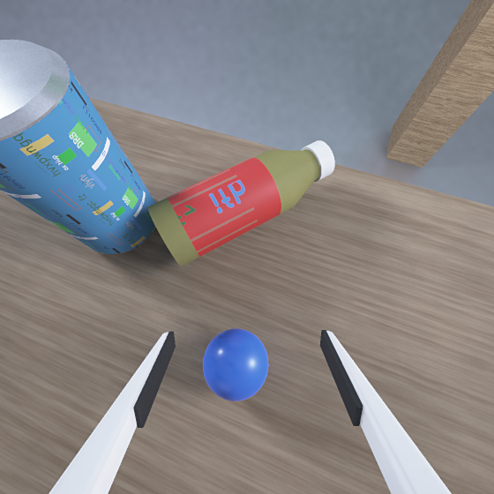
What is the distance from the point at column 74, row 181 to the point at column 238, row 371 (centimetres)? 13.2
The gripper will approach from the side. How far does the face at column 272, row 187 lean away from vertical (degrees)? 53
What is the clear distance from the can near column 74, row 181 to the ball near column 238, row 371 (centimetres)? 9.9
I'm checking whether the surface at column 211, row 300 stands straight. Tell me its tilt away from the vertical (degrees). 90
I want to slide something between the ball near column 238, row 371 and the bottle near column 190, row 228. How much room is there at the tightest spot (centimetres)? 5.5
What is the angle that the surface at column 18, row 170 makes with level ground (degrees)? 90
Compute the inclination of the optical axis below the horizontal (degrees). 67
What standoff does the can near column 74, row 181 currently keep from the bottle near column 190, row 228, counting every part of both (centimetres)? 0.5
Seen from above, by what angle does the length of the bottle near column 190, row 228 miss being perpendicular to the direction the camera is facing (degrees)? 30
